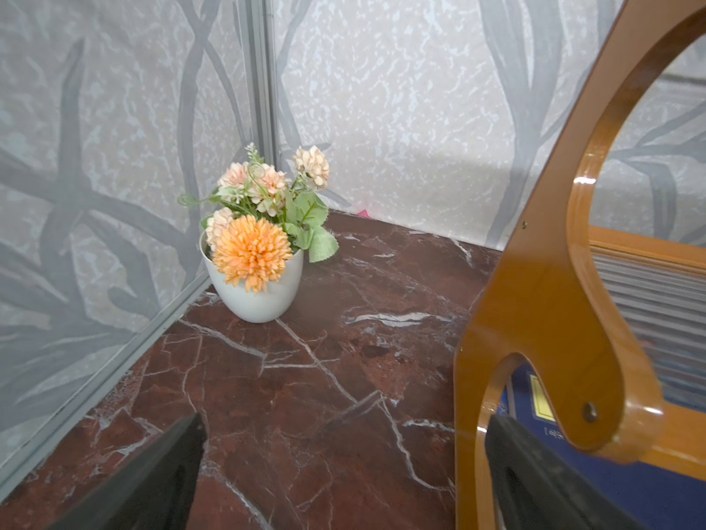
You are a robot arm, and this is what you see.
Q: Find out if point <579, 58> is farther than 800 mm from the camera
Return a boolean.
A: False
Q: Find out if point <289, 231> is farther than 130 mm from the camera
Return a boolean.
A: True
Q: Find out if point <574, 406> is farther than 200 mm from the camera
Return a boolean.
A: False
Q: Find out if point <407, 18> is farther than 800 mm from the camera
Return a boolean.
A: False
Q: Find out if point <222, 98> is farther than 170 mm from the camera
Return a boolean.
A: True
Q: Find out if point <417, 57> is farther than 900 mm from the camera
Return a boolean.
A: False
